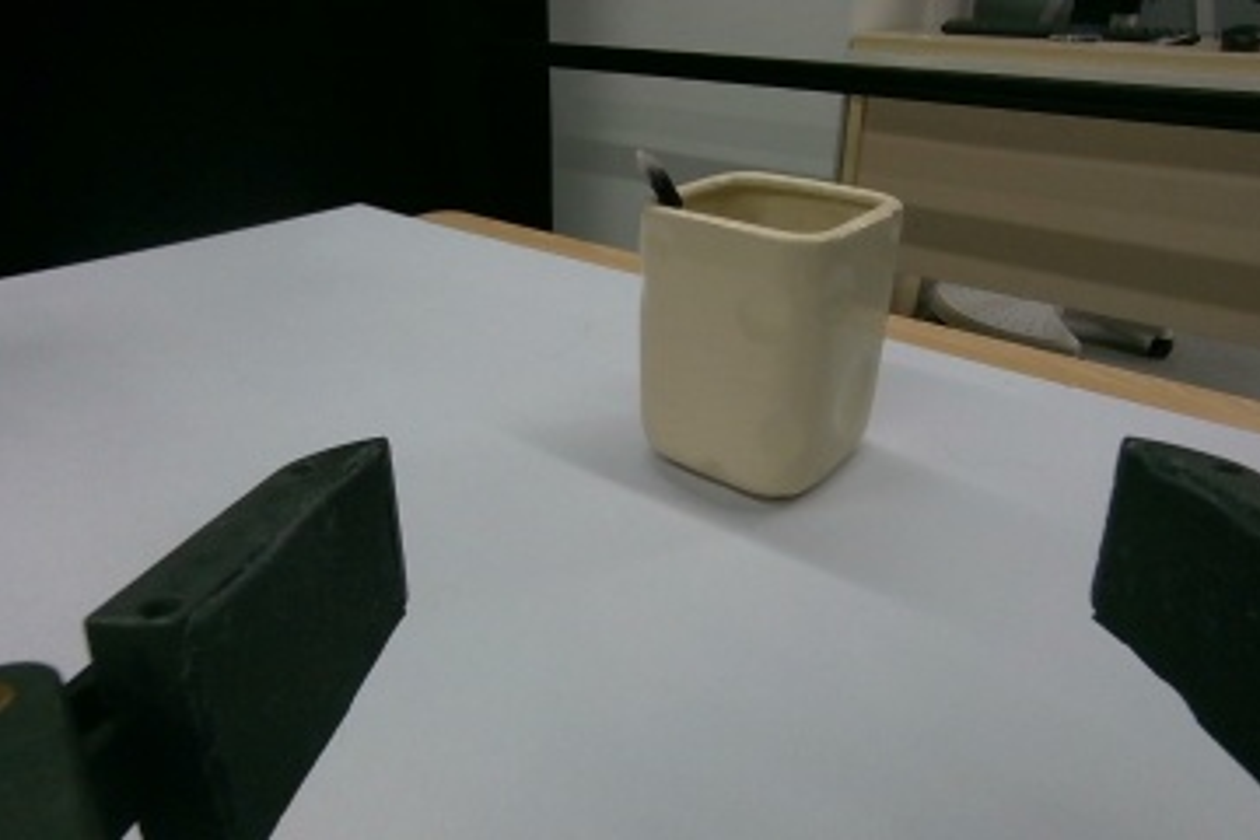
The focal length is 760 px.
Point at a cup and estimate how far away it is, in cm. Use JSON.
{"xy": [764, 334], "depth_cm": 26.0}
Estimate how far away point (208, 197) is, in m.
1.270
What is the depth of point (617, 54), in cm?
130.3
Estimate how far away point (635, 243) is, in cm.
183.4
